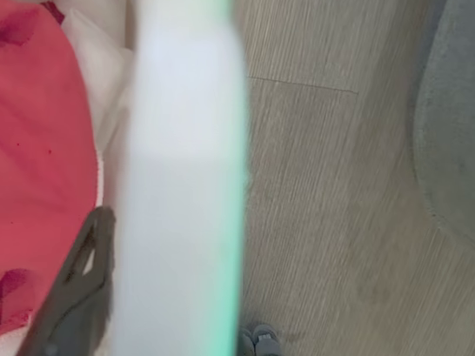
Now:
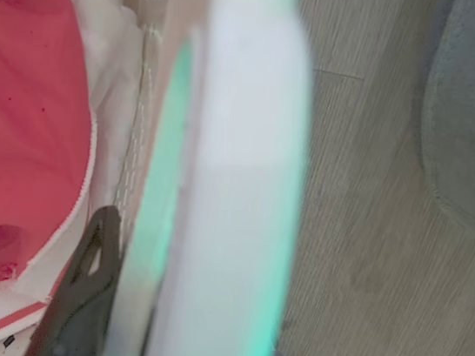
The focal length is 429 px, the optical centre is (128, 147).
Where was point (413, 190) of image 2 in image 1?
[415, 200]
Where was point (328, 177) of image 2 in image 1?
[328, 191]
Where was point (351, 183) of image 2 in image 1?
[351, 196]
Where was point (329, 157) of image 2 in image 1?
[327, 172]
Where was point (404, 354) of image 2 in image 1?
out of view
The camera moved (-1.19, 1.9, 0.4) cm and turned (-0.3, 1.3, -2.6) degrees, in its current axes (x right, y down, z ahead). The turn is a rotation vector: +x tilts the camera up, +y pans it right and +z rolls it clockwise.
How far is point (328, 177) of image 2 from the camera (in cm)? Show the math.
Match in image 1: (328, 191)
Lens distortion: small
With the camera's turn undone = (328, 191) rotated by (0.3, -1.3, 2.6) degrees = (314, 197)
Shift in y = 197 - 177 = 20 px
Pixels from centre = 197 - 147 = 50 px
Depth = (focal length * move down - pixels from centre * move ahead) / shift = (429 * 1.9 - 50 * 0.4) / 20 = (815.1 - 20) / 20 = 795.1 / 20 = 39.8 cm
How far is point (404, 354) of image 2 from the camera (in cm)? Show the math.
Match in image 1: out of view, so can't triangulate
Estimated depth ≈ 46.3 cm
